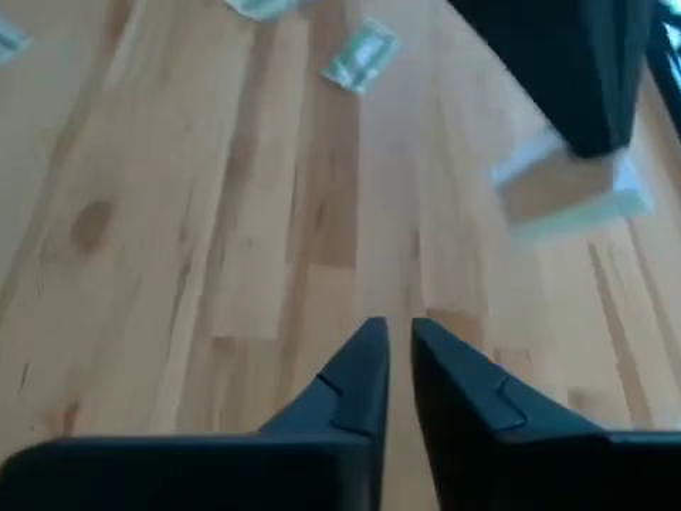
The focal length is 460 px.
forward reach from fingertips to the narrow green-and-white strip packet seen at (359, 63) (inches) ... 12.3
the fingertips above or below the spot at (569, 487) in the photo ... above
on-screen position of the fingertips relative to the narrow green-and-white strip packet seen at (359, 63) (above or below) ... below
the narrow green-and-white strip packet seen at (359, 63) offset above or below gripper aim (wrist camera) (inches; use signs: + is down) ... -2.8
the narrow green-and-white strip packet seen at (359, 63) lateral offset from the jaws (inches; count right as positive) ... -0.5
